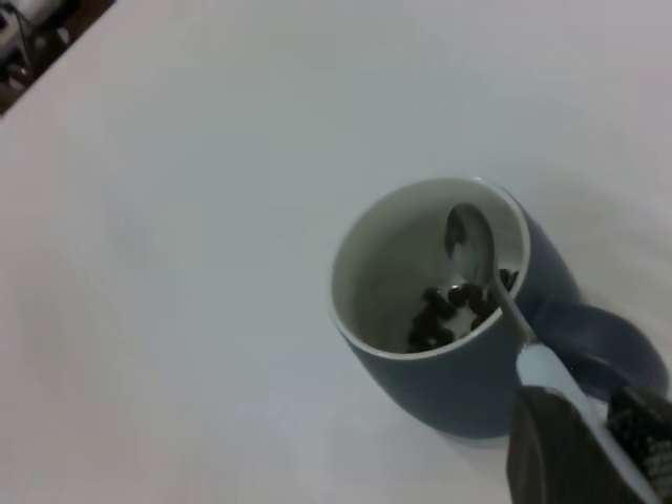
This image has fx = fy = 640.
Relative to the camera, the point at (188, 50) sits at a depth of 22.1 inches.
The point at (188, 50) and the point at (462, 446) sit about 16.8 inches from each other.
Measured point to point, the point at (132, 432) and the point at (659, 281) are 11.4 inches apart.
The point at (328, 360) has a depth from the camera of 13.2 inches.
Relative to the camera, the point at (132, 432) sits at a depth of 14.8 inches.
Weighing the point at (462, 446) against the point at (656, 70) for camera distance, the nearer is the point at (462, 446).
